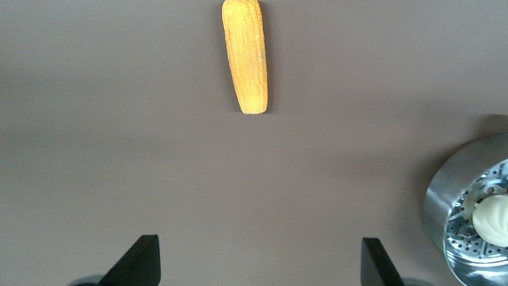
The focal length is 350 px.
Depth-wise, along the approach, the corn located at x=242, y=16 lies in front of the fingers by two hundred eighty-five millimetres.
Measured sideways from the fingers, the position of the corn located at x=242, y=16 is forty-two millimetres to the left.
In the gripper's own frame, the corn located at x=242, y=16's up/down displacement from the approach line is one hundred fifty-eight millimetres up.
